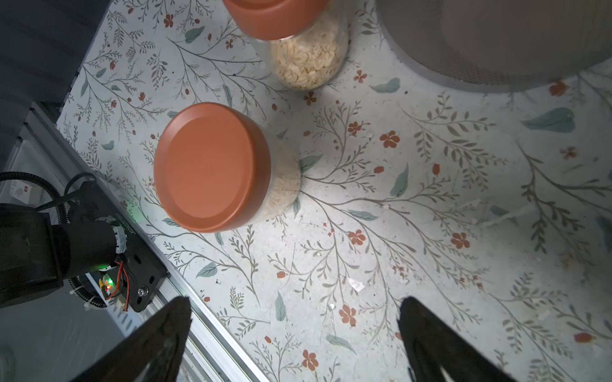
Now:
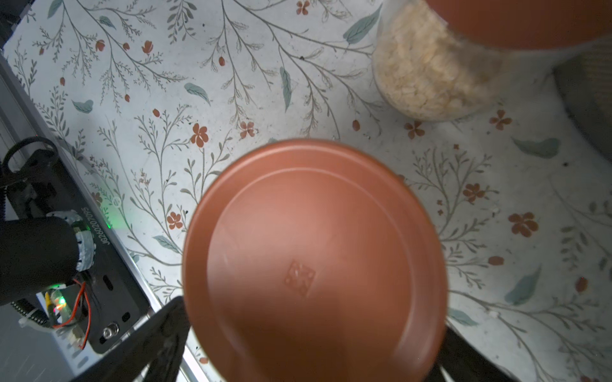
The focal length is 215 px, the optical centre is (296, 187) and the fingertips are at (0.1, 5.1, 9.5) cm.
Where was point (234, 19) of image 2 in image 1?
[190, 63]
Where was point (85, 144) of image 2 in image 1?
[112, 170]
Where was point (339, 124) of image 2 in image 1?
[264, 109]
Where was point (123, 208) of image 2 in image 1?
[141, 206]
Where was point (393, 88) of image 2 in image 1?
[280, 76]
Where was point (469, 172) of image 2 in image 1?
[349, 116]
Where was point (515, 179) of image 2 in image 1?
[378, 111]
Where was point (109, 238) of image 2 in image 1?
[135, 230]
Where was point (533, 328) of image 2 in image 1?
[413, 209]
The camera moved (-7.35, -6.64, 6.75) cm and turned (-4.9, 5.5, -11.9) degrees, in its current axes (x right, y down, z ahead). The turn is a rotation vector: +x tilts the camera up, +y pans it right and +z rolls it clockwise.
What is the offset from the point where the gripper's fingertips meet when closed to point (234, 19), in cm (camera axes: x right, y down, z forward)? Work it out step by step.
Same point in image 1: (190, 63)
Lens distortion: small
Corrected for the turn = (190, 63) rotated by (4.9, -5.5, 11.9) degrees = (189, 6)
Parallax in x = 189 - 234 = -45 px
Pixels from centre = 189 - 296 = -107 px
Depth = (focal length * move right - pixels from centre * move ahead) / parallax = (215 * (-7.35) - (-107) * 6.75) / (-45) = (-1580.25 - (-722.25)) / (-45) = -858 / (-45) = 19.1 cm
Right of the camera: about -5.5 cm
Down from the camera: about -14.0 cm
From the fingertips = (right, down, depth) - fingertips = (-5.5, -14.0, 19.1) - (0.1, 5.1, 9.5) = (-5.6, -19.1, 9.6) cm
Would the fingertips close on that exact spot? no
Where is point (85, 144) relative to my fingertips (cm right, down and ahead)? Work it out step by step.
Same point in image 1: (112, 170)
Lens distortion: small
Corrected for the turn = (112, 170) rotated by (4.9, -5.5, 11.9) degrees = (80, 105)
Parallax in y = 105 - 144 = -39 px
Pixels from centre = 105 - 187 = -82 px
Depth = (focal length * move down - pixels from centre * move ahead) / parallax = (215 * (-6.64) - (-82) * 6.75) / (-39) = (-1427.6 - (-553.5)) / (-39) = -874.1 / (-39) = 22.4 cm
Right of the camera: about -22.0 cm
Down from the camera: about -4.2 cm
From the fingertips = (right, down, depth) - fingertips = (-22.0, -4.2, 22.4) - (0.1, 5.1, 9.5) = (-22.1, -9.3, 12.9) cm
Would the fingertips close on that exact spot? no
